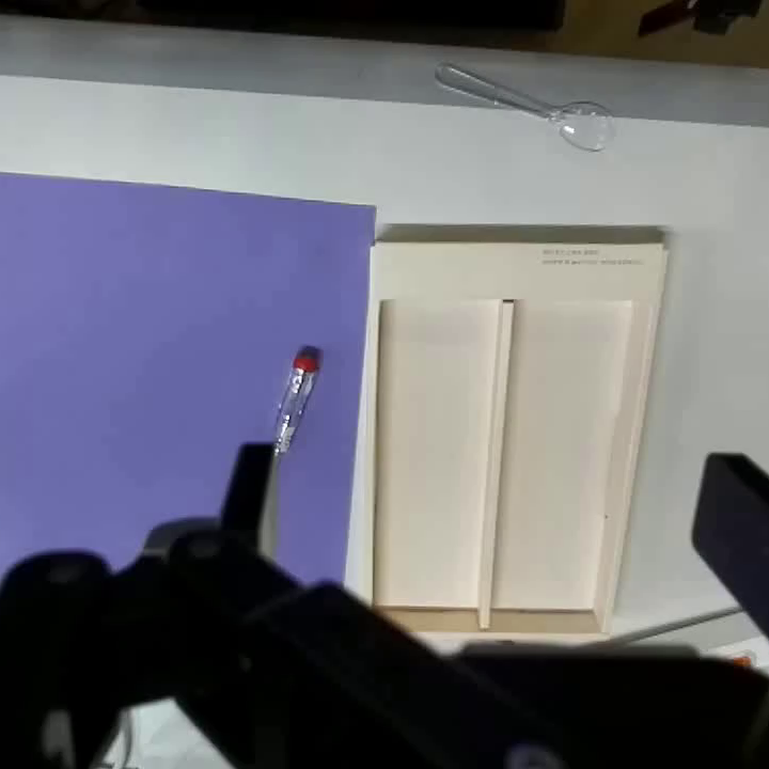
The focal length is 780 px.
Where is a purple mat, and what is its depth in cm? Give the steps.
Pixel: (138, 319)
Edge pixels: (153, 525), (173, 188)
Apparent span = √((173 − 153)² + (525 − 188)²) = 338 px
Real span ≈ 24.0 cm
Distance = focal length × real span ÷ apparent span = 780 × 24.0 ÷ 338 = 55.4 cm
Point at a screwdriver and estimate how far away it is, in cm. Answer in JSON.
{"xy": [296, 409], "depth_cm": 54.1}
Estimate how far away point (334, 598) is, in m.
0.10
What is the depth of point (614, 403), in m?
0.54
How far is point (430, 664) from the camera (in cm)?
8.5
